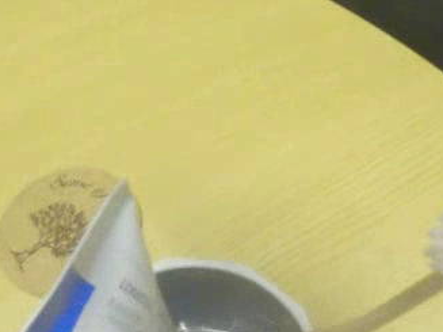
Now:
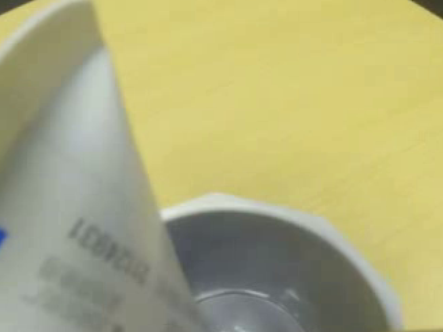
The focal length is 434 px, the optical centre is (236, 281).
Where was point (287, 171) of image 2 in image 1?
[146, 104]
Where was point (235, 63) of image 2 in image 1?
[122, 34]
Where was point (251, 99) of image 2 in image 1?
[128, 58]
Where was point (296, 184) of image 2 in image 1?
[151, 113]
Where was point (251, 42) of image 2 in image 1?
[139, 19]
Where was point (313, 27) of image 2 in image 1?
[193, 5]
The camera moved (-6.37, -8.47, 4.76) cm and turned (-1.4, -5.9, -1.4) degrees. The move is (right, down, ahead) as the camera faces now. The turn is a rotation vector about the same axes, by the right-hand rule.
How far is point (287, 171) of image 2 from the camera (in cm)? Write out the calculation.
In image 1: (146, 104)
Lens distortion: too large to triangulate
Depth by eye ~ 25.2 cm
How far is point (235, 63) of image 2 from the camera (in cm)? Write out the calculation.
In image 1: (122, 34)
Lens distortion: too large to triangulate
Depth by eye ~ 28.8 cm
